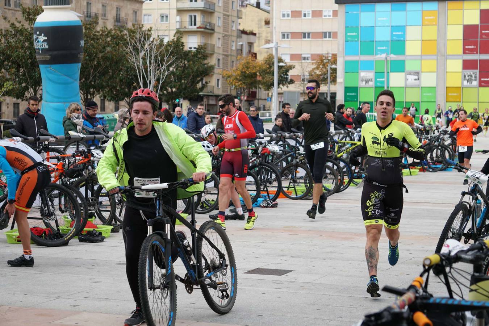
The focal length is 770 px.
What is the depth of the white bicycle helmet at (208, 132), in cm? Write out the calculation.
Edges: (200, 135), (213, 125)
Actual size ≈ 26.2 cm
Size in the image = sqrt((213 - 200)^2 + (135 - 125)^2) = 16 px
Distance from the camera = focal length * actual size / size in the image = 770 * 26.2 / 16 = 1260.9 cm
